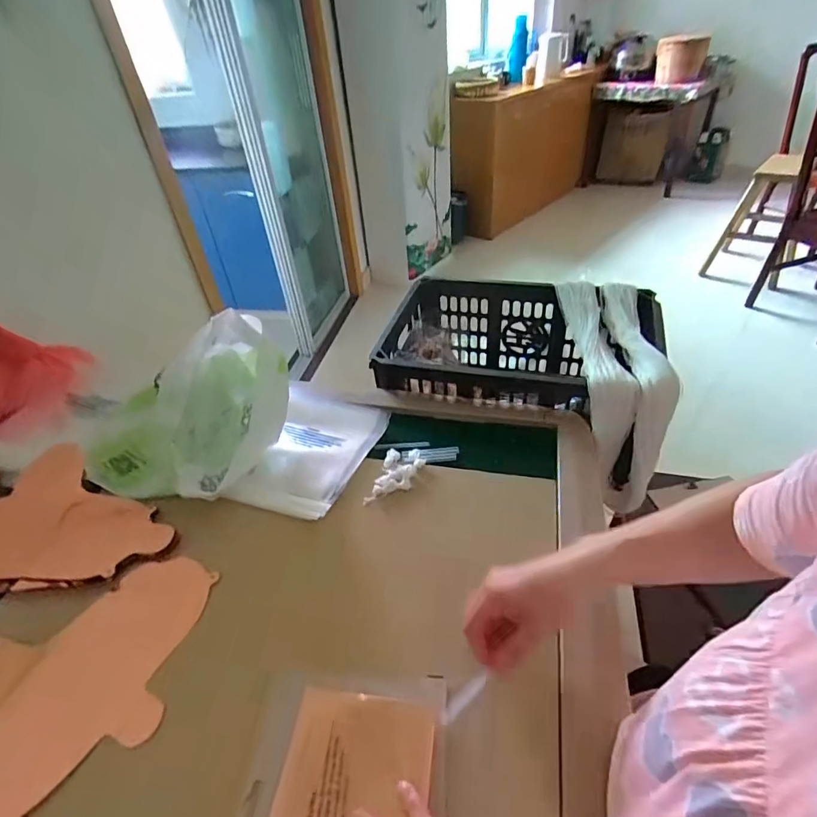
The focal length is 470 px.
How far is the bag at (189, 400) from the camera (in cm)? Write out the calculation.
Endpoints: (87, 478), (261, 323)
Physical size ≈ 32.1 cm
Apparent size = √((261 - 87)² + (478 - 323)²) = 233 px
Depth = focal length · physical size / apparent size = 470 · 32.1 / 233 = 64.8 cm
